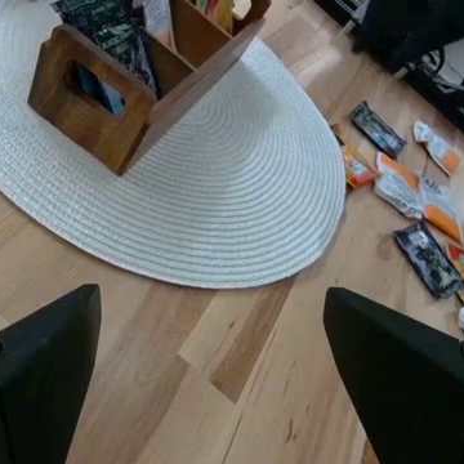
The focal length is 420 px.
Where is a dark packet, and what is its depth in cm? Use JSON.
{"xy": [436, 271], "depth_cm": 39.9}
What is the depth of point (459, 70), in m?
0.668
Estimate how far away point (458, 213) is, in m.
0.493
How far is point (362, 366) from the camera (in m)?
0.089
